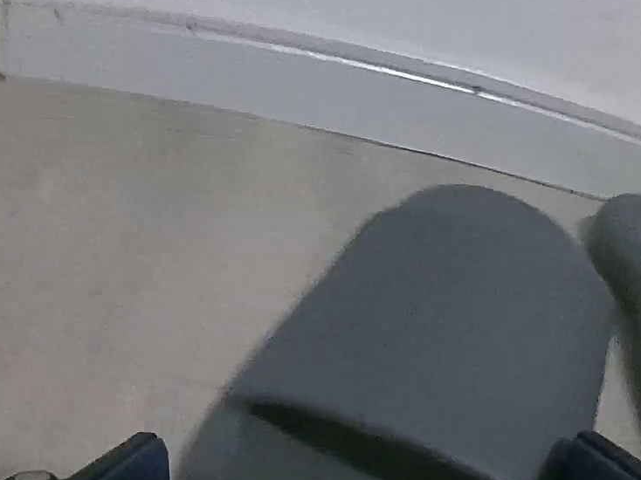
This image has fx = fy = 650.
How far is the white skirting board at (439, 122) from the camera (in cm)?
53.0
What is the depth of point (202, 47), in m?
0.481
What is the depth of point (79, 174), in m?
0.353
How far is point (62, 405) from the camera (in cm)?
21.7
